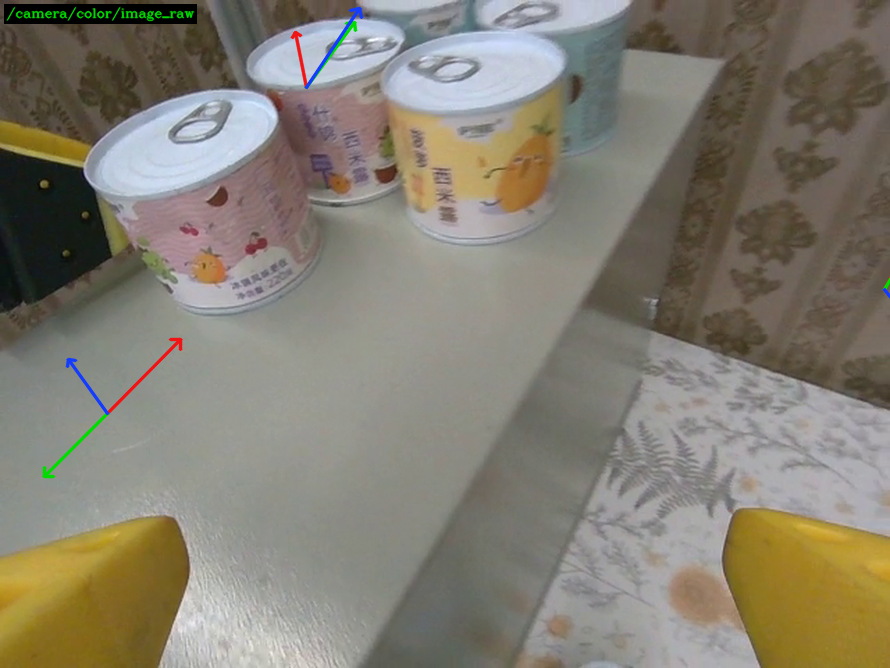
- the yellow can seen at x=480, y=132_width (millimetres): 70
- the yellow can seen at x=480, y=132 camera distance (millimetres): 203
